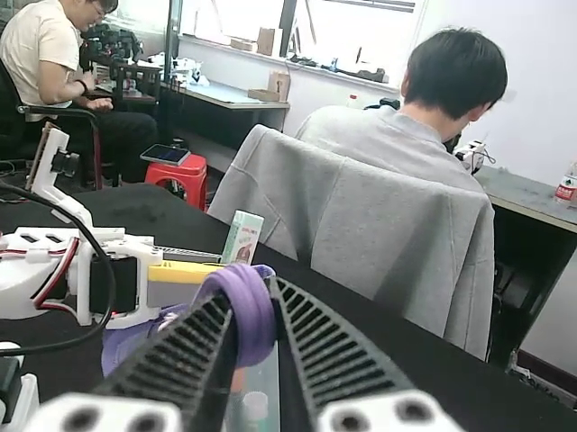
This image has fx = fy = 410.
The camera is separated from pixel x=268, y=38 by 2.498 m.
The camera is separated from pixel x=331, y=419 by 0.073 m.
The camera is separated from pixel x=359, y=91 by 2.218 m.
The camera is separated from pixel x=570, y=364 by 1.578 m.
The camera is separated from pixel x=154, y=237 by 0.723 m.
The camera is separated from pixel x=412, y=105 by 0.914 m.
